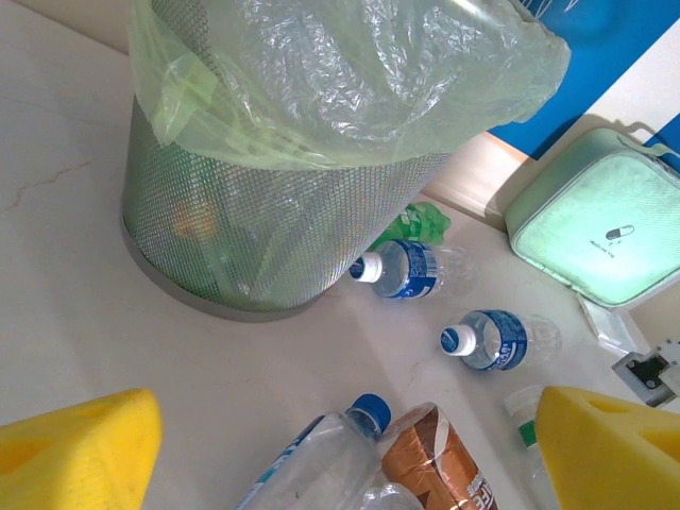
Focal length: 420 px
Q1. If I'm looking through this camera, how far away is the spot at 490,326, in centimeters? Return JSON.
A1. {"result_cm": 43.0}

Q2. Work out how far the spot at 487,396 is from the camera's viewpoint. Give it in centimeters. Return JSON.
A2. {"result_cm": 44.1}

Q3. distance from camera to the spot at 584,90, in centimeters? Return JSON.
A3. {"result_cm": 60.0}

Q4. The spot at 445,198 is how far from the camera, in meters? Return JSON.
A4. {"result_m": 0.722}

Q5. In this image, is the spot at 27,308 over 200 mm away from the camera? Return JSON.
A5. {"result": true}

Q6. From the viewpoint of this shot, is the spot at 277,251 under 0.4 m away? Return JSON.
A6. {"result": true}

